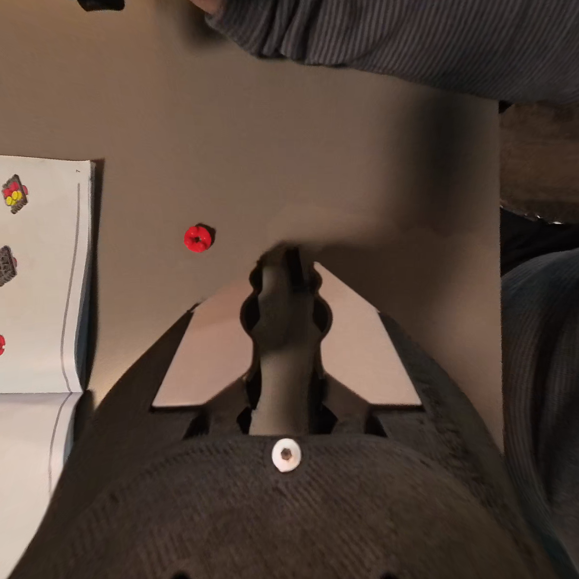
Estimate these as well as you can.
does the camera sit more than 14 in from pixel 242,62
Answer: Nope
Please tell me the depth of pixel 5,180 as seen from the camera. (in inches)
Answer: Somewhere near 5.5 in.
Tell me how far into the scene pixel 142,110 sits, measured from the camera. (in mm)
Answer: 150 mm from the camera.
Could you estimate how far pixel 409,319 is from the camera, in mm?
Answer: That's 165 mm.
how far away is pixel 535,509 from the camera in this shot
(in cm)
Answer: Estimated at 17.7 cm.
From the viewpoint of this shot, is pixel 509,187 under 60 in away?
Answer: Yep
